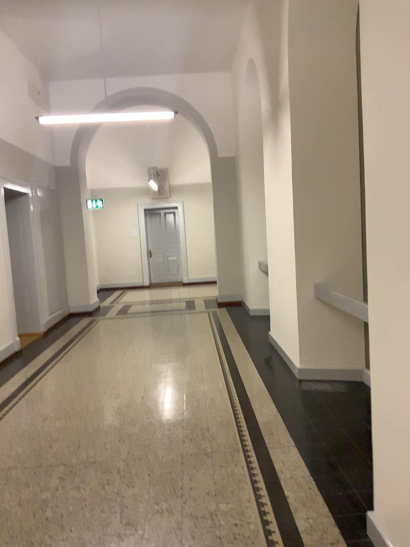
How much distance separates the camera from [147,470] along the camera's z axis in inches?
116

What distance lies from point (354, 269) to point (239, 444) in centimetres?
211

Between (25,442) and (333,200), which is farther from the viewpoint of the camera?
(333,200)

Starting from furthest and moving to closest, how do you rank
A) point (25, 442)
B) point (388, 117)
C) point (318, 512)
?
point (25, 442)
point (318, 512)
point (388, 117)

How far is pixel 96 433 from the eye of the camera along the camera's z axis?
3535 mm

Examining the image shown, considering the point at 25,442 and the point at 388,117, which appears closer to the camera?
the point at 388,117

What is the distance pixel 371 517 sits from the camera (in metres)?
2.07

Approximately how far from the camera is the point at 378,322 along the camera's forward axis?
205cm

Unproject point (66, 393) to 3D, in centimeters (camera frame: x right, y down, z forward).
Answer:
(-130, 119, 430)

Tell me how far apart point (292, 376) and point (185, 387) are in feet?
3.46

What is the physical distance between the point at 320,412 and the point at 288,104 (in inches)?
114

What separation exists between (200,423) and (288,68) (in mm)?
3400

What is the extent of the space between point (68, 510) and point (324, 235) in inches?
125

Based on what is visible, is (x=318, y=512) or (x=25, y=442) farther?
(x=25, y=442)

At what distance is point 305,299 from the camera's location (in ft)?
14.9

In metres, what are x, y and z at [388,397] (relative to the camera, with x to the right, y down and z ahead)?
(0.81, 0.57, 2.00)

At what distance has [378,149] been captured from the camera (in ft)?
6.19

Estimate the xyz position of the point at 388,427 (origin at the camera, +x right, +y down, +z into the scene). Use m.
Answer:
(0.81, 0.70, 1.98)

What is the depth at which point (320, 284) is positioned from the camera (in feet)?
14.7

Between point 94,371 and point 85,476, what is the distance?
1905 millimetres

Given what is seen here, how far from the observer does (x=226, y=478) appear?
2791 millimetres

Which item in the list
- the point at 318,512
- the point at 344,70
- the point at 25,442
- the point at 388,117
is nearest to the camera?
the point at 388,117

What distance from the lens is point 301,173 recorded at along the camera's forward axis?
4438 mm
